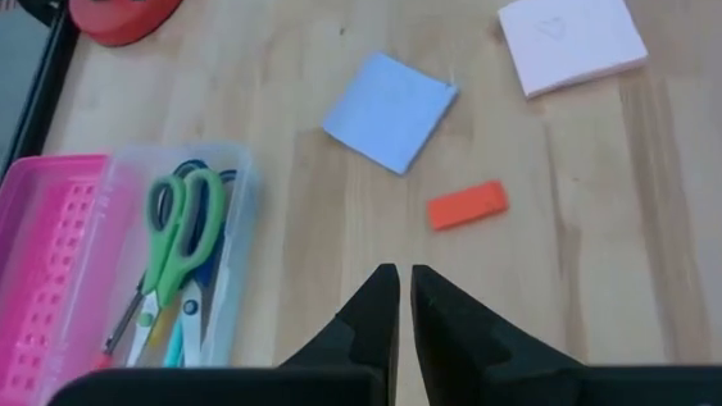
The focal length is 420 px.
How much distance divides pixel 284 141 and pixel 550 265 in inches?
8.62

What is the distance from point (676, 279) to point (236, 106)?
13.57 inches

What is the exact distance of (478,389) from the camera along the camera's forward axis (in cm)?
5.9

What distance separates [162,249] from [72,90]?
28.1 cm

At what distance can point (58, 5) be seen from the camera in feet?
1.608

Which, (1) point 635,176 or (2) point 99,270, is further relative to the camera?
(2) point 99,270

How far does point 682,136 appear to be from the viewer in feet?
0.806

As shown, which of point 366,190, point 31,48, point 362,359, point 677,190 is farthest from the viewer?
point 31,48

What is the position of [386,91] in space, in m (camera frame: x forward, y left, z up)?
(0.318, -0.020, 0.085)

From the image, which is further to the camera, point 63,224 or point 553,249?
point 63,224

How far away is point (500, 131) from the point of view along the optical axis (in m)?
0.284

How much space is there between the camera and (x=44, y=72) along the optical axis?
1.499 feet

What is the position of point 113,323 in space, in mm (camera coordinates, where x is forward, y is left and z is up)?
(326, 195, -95)

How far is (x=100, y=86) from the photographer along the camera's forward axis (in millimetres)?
445

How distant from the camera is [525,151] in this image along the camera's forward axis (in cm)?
27.4

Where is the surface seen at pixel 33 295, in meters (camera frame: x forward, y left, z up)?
(0.368, 0.291, -0.082)

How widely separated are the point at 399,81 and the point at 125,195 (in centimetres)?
24.5

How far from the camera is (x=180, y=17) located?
0.440m

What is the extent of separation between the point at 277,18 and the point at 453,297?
1.232 feet

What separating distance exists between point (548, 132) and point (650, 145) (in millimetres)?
59

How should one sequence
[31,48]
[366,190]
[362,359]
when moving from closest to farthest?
[362,359] < [366,190] < [31,48]

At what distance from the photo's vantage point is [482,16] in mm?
320

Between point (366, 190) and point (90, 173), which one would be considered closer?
point (366, 190)
